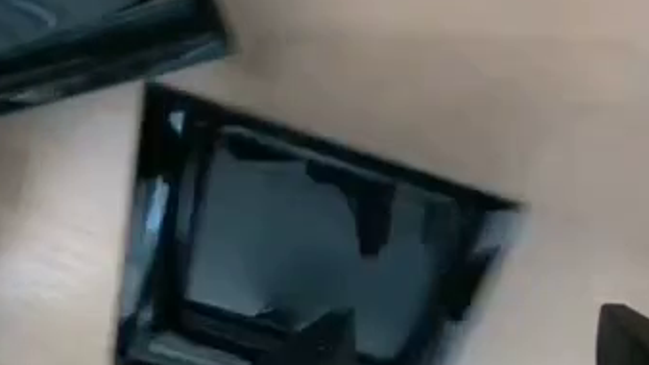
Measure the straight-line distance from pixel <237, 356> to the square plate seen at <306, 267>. 27 mm
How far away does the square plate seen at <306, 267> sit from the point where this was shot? 124 mm
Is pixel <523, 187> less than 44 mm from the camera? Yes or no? no
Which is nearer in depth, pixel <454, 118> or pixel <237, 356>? pixel <454, 118>
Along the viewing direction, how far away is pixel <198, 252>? 129 mm
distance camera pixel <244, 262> 127 mm
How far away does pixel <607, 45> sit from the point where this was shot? 97 mm
